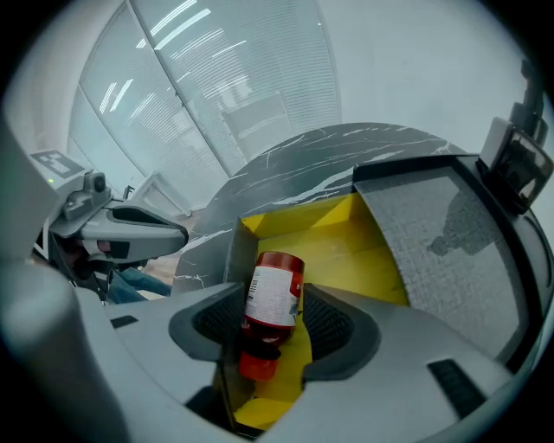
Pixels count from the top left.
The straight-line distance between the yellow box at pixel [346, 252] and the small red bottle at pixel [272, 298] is 91 mm.
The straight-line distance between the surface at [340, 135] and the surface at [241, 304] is 422 mm.
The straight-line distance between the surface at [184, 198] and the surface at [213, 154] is 858 mm.
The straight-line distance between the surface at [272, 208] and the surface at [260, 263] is 119 mm.
